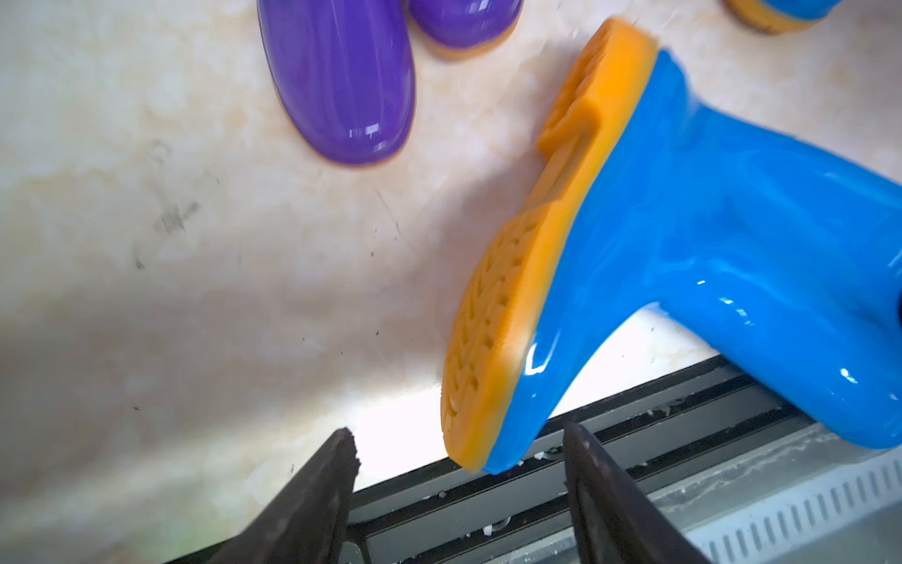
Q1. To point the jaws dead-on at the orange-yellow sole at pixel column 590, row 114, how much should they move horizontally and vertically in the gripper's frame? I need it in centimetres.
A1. 6.2 cm right, 8.4 cm up.

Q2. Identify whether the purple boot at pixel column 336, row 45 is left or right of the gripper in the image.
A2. Left.

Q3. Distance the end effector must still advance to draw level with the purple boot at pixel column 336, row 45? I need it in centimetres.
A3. 12.1 cm.

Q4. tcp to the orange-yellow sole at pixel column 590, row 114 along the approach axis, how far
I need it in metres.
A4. 0.097 m.

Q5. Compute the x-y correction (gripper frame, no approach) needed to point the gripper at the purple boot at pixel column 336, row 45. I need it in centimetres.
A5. 5.7 cm left, 11.1 cm up.

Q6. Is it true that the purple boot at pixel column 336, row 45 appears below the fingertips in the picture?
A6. No.

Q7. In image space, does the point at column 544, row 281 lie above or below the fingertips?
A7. Above.

